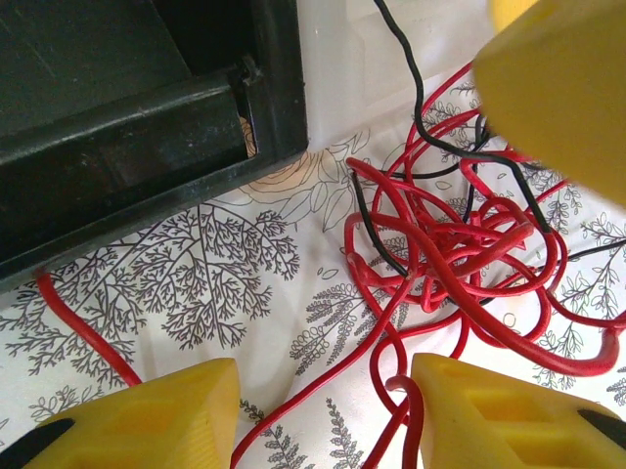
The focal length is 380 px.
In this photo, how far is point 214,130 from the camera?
0.271ft

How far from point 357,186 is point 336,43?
0.182 feet

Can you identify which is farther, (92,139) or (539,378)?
(539,378)

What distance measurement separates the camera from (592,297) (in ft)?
0.525

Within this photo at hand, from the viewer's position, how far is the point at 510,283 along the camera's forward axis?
14.6cm

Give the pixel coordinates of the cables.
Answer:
(461, 234)

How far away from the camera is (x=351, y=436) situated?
0.395 ft

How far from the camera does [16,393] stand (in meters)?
0.096

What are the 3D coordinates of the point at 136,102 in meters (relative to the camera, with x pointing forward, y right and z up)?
(0.074, -0.035, 0.026)

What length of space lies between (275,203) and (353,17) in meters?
0.060

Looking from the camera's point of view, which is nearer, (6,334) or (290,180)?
(6,334)

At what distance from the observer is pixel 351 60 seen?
0.088 metres

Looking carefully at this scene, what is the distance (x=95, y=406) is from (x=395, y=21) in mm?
106

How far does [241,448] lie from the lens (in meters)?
0.109

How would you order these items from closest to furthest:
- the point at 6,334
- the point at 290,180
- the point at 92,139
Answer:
the point at 92,139, the point at 6,334, the point at 290,180

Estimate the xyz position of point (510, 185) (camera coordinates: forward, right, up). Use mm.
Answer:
(156, 80, 21)

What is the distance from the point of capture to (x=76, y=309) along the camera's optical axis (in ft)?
0.337

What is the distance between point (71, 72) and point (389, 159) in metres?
0.104
